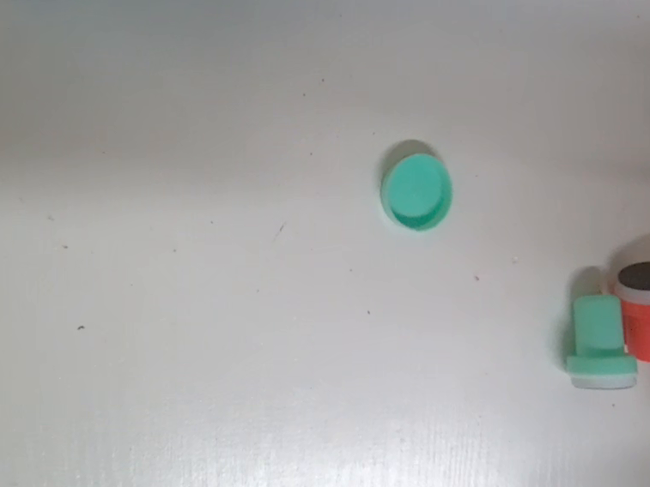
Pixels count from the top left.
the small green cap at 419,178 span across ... 2.7 centimetres
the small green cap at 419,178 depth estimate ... 21.7 centimetres
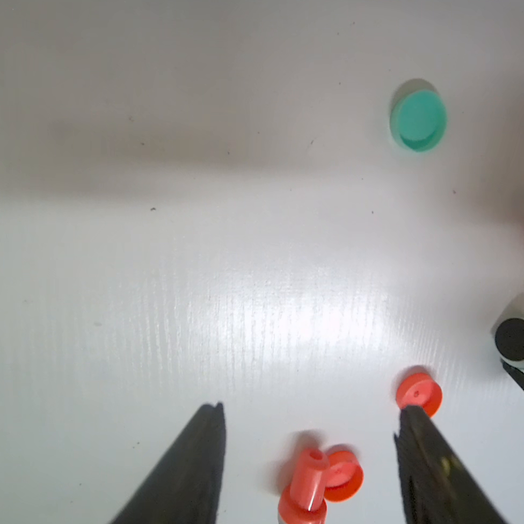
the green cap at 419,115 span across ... 2.9 centimetres
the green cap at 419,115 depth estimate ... 17.2 centimetres
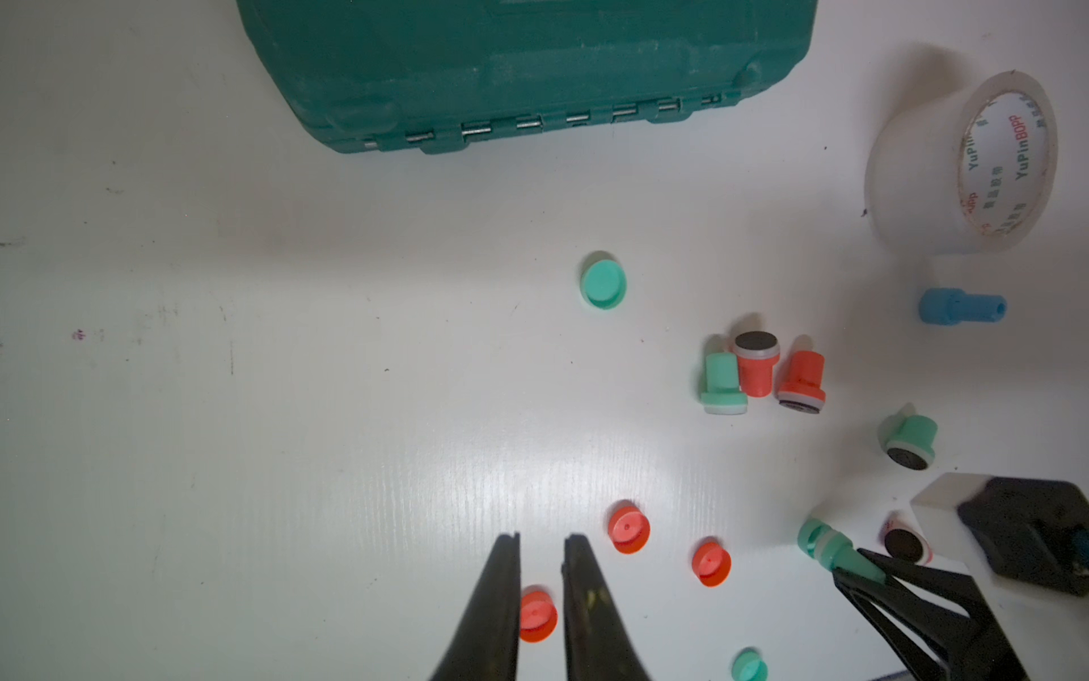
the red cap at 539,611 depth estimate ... 23.7 centimetres
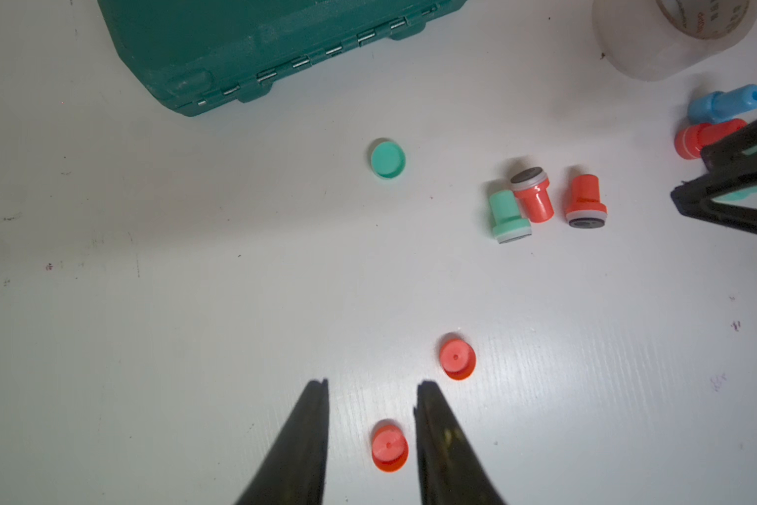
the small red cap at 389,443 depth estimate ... 23.8 centimetres
